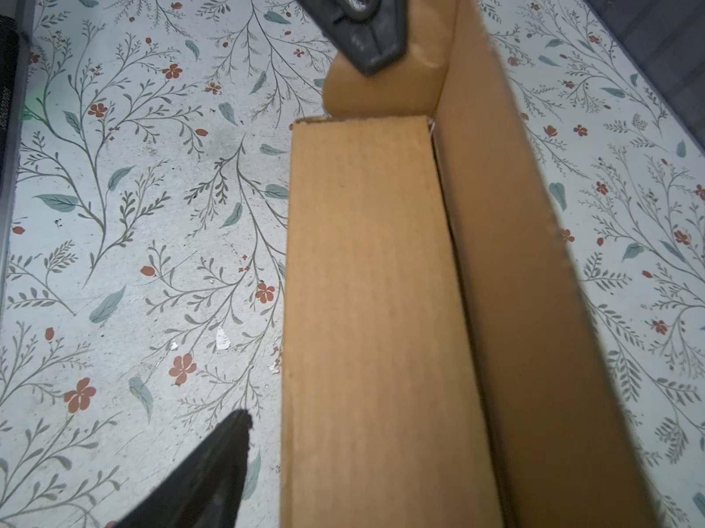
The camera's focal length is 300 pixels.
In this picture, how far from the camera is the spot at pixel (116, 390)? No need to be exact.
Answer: 8 inches.
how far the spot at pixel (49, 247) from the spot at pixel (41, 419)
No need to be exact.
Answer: 5 inches.
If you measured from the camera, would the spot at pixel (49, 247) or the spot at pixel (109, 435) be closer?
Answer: The spot at pixel (109, 435).
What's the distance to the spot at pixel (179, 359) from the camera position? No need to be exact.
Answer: 9 inches.
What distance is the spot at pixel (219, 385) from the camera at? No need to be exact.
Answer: 9 inches.
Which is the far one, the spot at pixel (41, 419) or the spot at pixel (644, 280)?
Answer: The spot at pixel (644, 280).
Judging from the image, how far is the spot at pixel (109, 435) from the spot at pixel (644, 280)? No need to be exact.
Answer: 18 inches.
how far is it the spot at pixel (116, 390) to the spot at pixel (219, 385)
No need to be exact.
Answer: 3 inches.
